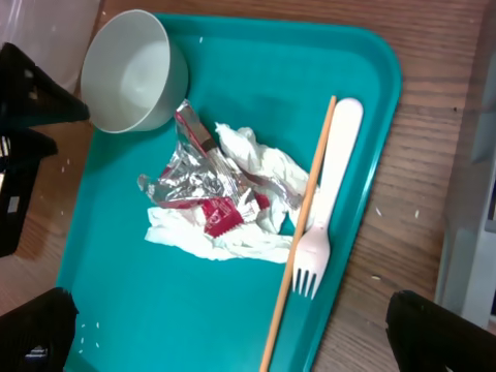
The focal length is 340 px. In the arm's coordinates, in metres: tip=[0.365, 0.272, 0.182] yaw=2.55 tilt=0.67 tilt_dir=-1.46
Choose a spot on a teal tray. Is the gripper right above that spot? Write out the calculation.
Teal tray: at (179, 306)
Spot straight below the gripper: (339, 245)
Gap right in the image ≈ -0.155 m
Gap up in the image ≈ -0.069 m
Image right, in the arm's axes = (cos(yaw), sin(yaw)) = (cos(2.55), sin(2.55)) = (-0.830, 0.558)
Image up, in the arm's axes = (-sin(yaw), cos(yaw)) = (-0.558, -0.830)
Move = gap right × image right + gap up × image up = -0.155 × (-0.830, 0.558) + (-0.069) × (-0.558, -0.830) = (0.167, -0.029) m
Goal = tip + move = (0.365, 0.272) + (0.167, -0.029) = (0.532, 0.243) m
Distance to move = √(0.167² + (-0.029)²) = 0.169 m
Lined up (within 0.02 m)? 0.169 ≥ 0.02, so no
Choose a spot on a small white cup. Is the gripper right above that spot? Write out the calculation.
Small white cup: at (135, 67)
Spot straight below the gripper: (339, 245)
Gap right in the image ≈ -0.215 m
Gap up in the image ≈ 0.182 m
Image right, in the arm's axes = (cos(yaw), sin(yaw)) = (cos(2.55), sin(2.55)) = (-0.830, 0.558)
Image up, in the arm's axes = (-sin(yaw), cos(yaw)) = (-0.558, -0.830)
Move = gap right × image right + gap up × image up = -0.215 × (-0.830, 0.558) + 0.182 × (-0.558, -0.830) = (0.077, -0.271) m
Goal = tip + move = (0.365, 0.272) + (0.077, -0.271) = (0.442, 0.001) m
Distance to move = √(0.077² + (-0.271)²) = 0.282 m
Lined up (within 0.02 m)? 0.282 ≥ 0.02, so no
